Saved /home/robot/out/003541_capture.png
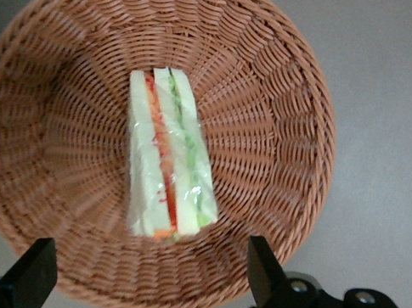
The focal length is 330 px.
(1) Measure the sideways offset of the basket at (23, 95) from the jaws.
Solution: Left by 13 cm
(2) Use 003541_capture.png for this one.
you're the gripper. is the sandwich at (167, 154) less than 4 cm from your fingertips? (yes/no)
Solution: No
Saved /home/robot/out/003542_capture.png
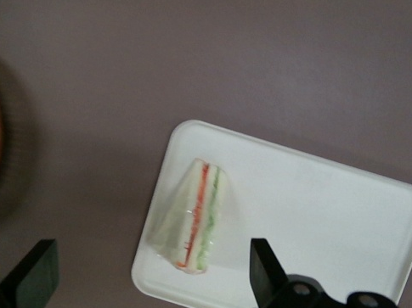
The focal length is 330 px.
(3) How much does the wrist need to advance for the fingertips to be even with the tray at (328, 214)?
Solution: 29 cm
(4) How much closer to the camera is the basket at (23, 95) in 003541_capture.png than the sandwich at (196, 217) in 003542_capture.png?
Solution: 17 cm
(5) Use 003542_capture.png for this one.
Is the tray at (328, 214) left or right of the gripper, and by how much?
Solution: Right by 20 cm
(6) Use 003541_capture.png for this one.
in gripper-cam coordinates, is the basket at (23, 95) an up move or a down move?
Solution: Up
